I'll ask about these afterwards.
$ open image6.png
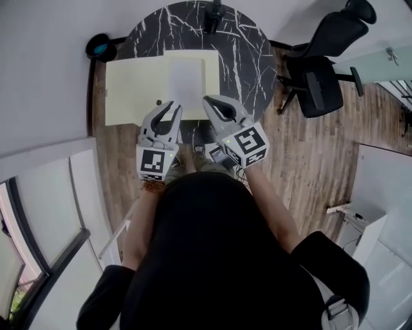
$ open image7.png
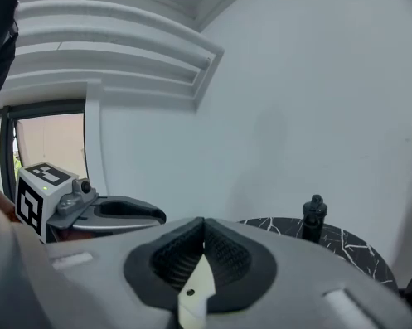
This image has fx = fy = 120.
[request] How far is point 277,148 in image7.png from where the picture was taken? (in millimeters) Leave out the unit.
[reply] 788
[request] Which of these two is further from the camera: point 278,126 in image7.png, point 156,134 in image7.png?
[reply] point 156,134 in image7.png
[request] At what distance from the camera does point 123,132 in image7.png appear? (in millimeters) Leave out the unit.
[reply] 886
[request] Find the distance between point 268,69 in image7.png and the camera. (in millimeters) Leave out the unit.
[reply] 696
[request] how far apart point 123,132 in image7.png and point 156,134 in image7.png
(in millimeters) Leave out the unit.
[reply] 282
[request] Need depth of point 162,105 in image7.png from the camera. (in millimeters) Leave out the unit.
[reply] 1094
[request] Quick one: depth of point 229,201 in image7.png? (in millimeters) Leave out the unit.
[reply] 1182
